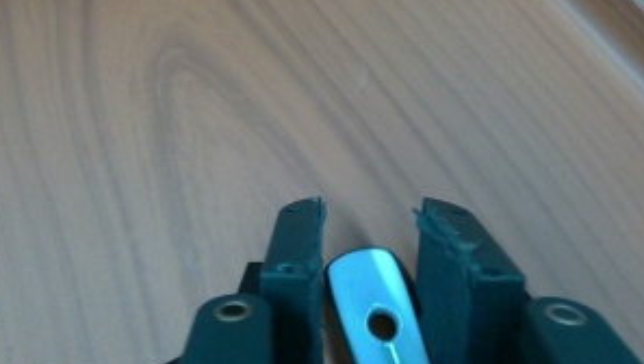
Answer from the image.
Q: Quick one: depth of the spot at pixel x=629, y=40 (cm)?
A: 13.2
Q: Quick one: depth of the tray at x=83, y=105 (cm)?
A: 14.3
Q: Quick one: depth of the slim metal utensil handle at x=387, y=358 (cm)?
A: 9.3
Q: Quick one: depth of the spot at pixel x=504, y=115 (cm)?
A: 12.9
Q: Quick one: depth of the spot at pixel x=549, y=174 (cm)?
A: 12.1
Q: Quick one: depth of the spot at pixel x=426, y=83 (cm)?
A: 13.6
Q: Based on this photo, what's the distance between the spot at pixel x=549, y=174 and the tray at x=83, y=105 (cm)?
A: 13.4
